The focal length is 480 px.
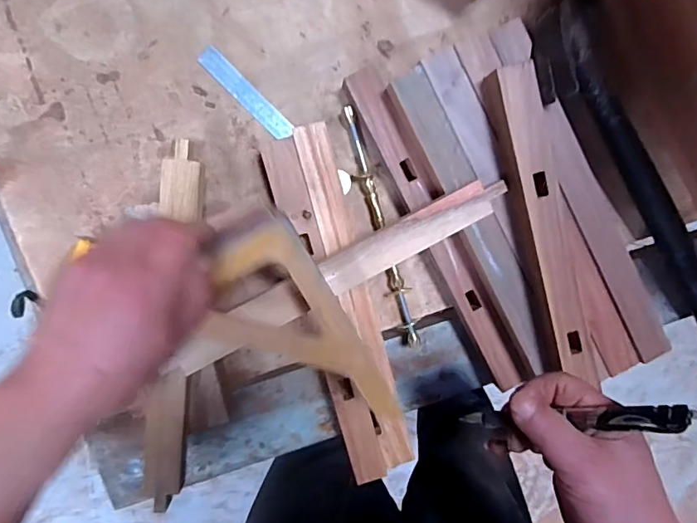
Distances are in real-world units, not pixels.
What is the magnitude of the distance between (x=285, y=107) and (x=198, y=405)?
0.917ft

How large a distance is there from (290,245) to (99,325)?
0.128 meters

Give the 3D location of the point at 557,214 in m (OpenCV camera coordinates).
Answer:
(0.170, -0.038, 0.385)

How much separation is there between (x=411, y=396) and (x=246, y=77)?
348mm

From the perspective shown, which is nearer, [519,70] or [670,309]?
[519,70]

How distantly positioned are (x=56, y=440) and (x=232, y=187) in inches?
9.77

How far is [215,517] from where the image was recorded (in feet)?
4.234

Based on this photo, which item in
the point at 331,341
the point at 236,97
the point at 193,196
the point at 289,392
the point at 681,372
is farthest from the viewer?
the point at 681,372

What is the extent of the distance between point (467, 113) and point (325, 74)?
139 millimetres

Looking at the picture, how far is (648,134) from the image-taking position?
1.533 feet

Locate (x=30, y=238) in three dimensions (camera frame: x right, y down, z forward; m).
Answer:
(-0.281, -0.020, 0.447)

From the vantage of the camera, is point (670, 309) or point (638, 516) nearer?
point (638, 516)

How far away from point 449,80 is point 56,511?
4.458 ft

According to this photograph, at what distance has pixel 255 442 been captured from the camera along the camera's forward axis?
0.490m

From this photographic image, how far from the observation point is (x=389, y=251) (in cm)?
39.1

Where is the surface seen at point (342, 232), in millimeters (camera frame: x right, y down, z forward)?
(-5, -26, 435)

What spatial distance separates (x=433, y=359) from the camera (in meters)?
0.491

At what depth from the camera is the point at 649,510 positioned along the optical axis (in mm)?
271

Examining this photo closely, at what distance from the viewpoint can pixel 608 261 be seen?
418 millimetres

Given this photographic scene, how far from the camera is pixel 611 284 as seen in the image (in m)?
0.422

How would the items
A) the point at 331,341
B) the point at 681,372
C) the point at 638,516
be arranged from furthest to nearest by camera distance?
1. the point at 681,372
2. the point at 331,341
3. the point at 638,516

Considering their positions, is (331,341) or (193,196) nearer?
(331,341)

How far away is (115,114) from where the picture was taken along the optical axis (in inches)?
17.41
